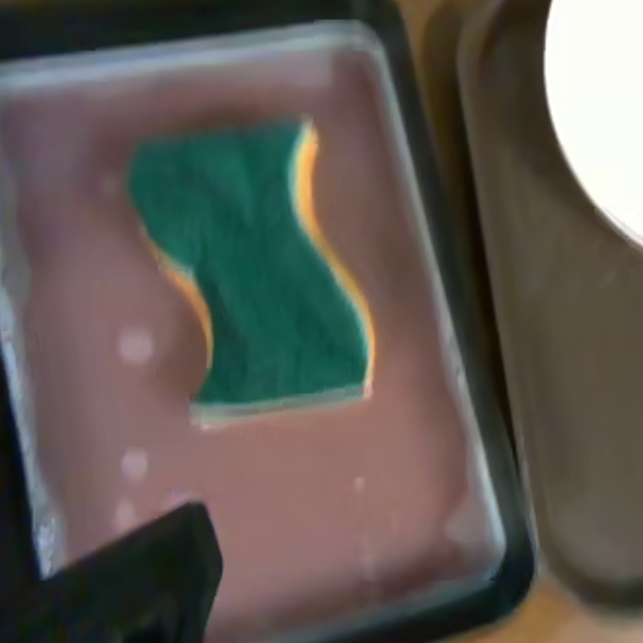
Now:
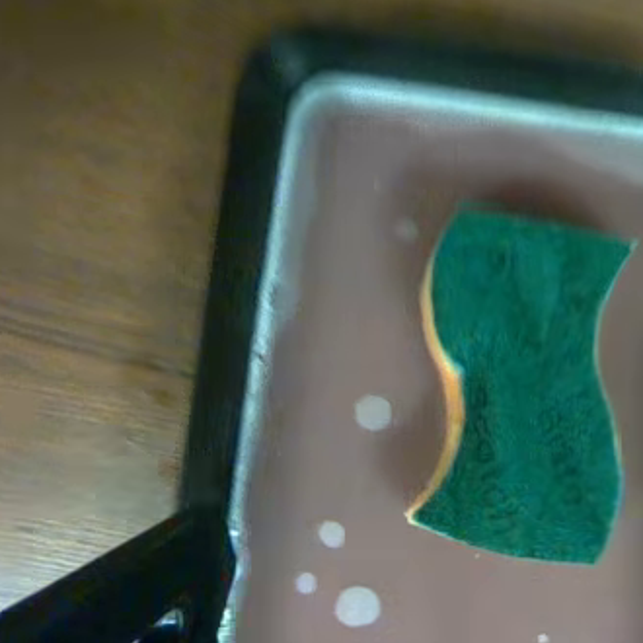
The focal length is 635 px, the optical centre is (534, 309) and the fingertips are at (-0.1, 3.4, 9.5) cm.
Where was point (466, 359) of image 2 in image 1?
[189, 259]
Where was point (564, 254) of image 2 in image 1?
[241, 149]
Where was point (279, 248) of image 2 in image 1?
out of view
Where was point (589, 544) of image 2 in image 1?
[349, 375]
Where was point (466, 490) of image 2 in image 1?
[228, 367]
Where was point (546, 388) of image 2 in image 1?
[269, 261]
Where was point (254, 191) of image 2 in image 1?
out of view
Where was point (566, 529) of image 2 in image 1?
[324, 369]
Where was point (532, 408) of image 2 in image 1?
[261, 280]
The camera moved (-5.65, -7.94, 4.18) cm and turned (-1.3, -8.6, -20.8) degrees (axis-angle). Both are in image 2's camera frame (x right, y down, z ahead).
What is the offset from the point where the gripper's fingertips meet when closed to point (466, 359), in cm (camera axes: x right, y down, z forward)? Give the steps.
Same point in image 1: (189, 259)
Lens distortion: small
With the camera's turn undone = (189, 259) rotated by (1.3, 8.6, 20.8) degrees = (340, 152)
Shift in y = 152 - 359 = -207 px
Pixels from centre = 152 - 309 = -157 px
Depth = (focal length * move down - pixels from centre * move ahead) / shift = (635 * (-7.94) - (-157) * 4.18) / (-207) = (-5041.9 - (-656.26)) / (-207) = -4385.64 / (-207) = 21.2 cm
Right of the camera = (x - centre x) * depth / focal length = (466 - 534) * 21.2 / 635 = -2.3 cm
Down from the camera = (y - centre y) * depth / focal length = (359 - 309) * 21.2 / 635 = 1.7 cm
Offset = (right, down, depth) - fingertips = (-2.3, 1.7, 21.2) - (-0.1, 3.4, 9.5) = (-2.2, -1.7, 11.7) cm
Is that point where the fingertips would close? no
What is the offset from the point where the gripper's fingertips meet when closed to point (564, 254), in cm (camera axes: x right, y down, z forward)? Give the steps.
Same point in image 1: (241, 149)
Lens distortion: small
With the camera's turn undone = (241, 149) rotated by (1.3, 8.6, 20.8) degrees = (420, 68)
Shift in y = 68 - 254 = -186 px
Pixels from centre = 68 - 309 = -241 px
Depth = (focal length * move down - pixels from centre * move ahead) / shift = (635 * (-7.94) - (-241) * 4.18) / (-186) = (-5041.9 - (-1007.38)) / (-186) = -4034.52 / (-186) = 21.7 cm
Right of the camera = (x - centre x) * depth / focal length = (564 - 534) * 21.7 / 635 = 1.0 cm
Down from the camera = (y - centre y) * depth / focal length = (254 - 309) * 21.7 / 635 = -1.9 cm
Offset = (right, down, depth) - fingertips = (1.0, -1.9, 21.7) - (-0.1, 3.4, 9.5) = (1.1, -5.3, 12.2) cm
Is that point where the fingertips would close? no
